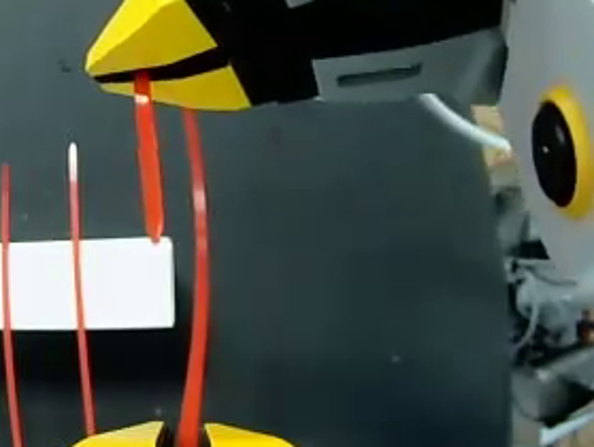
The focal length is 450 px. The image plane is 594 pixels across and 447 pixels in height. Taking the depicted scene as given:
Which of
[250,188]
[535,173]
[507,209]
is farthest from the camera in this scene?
[507,209]

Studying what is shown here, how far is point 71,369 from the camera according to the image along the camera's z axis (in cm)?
35.6

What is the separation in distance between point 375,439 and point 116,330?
0.28 m

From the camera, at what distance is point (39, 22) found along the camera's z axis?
413 millimetres

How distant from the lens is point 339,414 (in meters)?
0.42

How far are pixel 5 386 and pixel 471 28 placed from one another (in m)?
0.43

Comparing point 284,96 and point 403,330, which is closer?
point 284,96

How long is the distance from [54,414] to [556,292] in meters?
1.26

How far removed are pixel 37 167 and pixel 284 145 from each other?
0.822 feet

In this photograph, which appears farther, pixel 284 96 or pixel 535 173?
pixel 284 96

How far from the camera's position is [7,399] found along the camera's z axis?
33.0cm

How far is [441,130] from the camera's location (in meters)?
0.53

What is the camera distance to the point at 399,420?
438 mm

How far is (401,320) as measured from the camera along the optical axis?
46.0 centimetres

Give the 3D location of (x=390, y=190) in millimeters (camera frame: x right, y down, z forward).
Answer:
(104, -36, 488)

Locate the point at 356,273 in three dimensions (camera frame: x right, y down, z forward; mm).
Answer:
(61, 50, 456)

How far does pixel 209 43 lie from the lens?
0.11m

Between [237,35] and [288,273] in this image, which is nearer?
[237,35]

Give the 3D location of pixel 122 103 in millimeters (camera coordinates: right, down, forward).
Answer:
(-173, -124, 422)

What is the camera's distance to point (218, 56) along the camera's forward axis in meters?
0.12

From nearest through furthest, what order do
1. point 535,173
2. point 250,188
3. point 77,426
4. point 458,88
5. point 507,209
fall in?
point 535,173, point 458,88, point 77,426, point 250,188, point 507,209

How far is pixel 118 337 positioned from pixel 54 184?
160 millimetres

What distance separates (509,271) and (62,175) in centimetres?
114.1
